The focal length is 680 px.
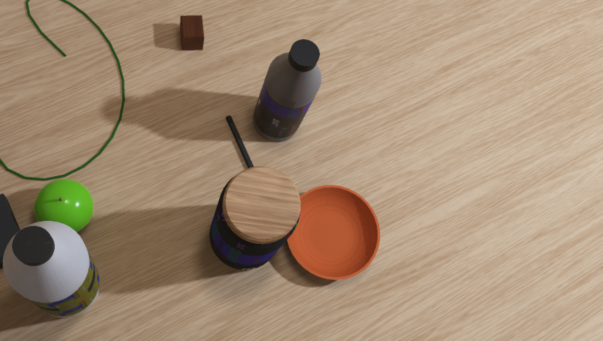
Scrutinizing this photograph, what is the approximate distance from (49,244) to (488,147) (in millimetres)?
578

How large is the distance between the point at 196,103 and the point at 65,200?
0.20 metres

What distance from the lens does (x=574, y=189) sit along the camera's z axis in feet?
2.95

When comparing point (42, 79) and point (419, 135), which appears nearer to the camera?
point (42, 79)

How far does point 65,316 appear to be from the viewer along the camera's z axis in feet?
2.34

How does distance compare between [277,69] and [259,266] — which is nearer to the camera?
[277,69]

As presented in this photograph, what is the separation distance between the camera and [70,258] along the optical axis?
577 millimetres

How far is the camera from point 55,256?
559 mm

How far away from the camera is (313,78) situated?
70.7cm

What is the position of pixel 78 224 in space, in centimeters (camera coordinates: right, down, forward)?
(-23.6, 5.7, 71.8)

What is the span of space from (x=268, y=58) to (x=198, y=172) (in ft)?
0.59

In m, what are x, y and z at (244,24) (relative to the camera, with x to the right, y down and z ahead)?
(-0.074, -0.189, 0.877)

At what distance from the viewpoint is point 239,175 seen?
655 mm

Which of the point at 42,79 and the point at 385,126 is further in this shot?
the point at 385,126

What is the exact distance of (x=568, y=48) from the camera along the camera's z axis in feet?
3.18

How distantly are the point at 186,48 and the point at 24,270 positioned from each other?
379 mm

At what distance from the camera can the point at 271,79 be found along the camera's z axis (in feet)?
2.35

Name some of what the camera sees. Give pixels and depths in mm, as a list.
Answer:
- bottle [52,268]: 561 mm
- jar [254,217]: 645 mm
- bowl [335,233]: 810 mm
- block [191,33]: 820 mm
